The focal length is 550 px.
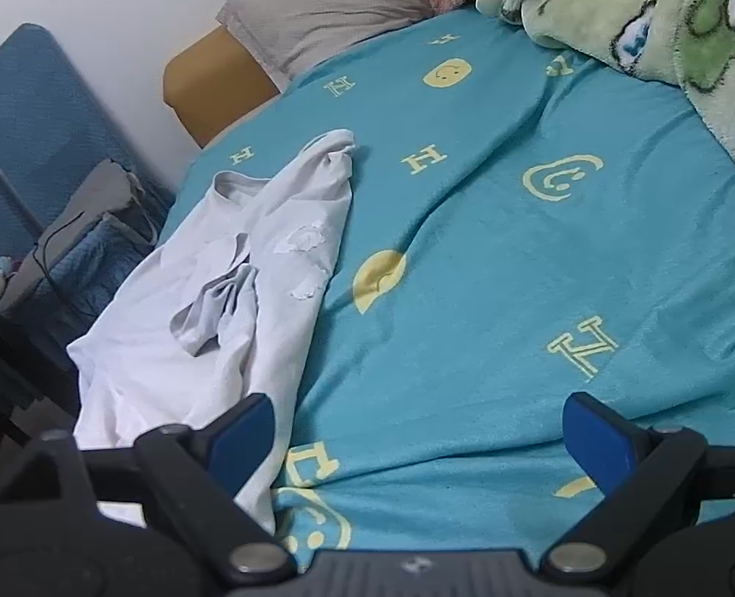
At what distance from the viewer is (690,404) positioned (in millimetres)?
249

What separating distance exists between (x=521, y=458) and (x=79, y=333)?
1.126m

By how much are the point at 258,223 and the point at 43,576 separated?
53.5 centimetres

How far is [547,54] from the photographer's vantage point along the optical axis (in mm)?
599

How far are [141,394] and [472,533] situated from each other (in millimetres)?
366

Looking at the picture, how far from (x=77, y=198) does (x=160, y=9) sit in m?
0.511

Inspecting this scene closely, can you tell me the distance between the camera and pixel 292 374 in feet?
1.270

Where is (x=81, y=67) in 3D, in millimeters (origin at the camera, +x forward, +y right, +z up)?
(1168, -746, 571)

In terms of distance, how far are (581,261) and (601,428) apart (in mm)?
287

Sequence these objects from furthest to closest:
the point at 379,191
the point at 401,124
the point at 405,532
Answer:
the point at 401,124 → the point at 379,191 → the point at 405,532

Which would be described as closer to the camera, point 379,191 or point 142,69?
point 379,191

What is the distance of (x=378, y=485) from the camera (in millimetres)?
290

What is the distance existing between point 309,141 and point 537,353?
1.791 feet

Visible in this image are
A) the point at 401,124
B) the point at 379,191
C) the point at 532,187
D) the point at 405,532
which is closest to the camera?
the point at 405,532

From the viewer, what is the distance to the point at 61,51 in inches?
44.52

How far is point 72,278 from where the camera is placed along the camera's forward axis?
3.391 feet

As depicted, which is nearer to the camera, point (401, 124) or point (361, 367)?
point (361, 367)

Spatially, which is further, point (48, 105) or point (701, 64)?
point (48, 105)

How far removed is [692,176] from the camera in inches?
13.94

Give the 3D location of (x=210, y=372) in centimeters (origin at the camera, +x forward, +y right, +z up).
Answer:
(45.4, -13.5, -6.4)

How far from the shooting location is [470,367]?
338mm

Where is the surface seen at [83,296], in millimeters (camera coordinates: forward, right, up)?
(1066, -614, -2)

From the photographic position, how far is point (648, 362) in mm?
261
